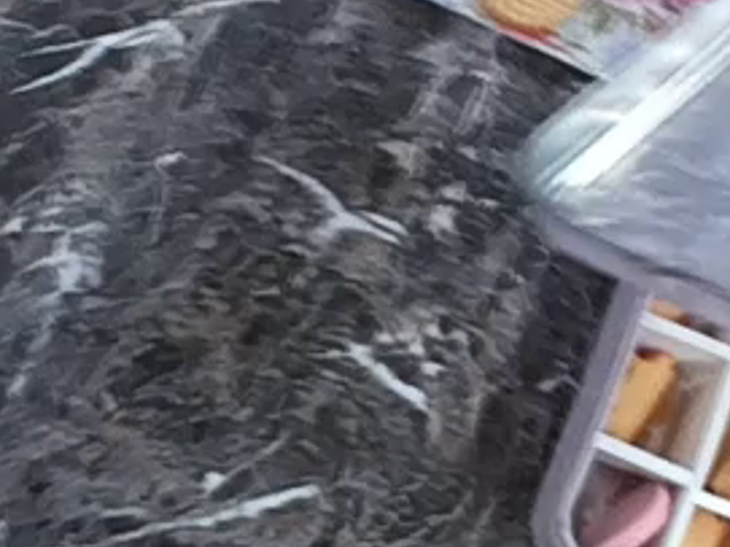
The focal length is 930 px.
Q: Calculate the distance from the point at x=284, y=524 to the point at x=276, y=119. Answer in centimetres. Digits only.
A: 17.5
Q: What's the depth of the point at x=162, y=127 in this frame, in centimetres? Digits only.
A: 40.6
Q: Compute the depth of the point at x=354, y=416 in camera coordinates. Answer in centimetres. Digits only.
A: 36.9
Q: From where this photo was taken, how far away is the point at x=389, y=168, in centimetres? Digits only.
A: 40.1
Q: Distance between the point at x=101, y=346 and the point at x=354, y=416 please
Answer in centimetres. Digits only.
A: 11.0
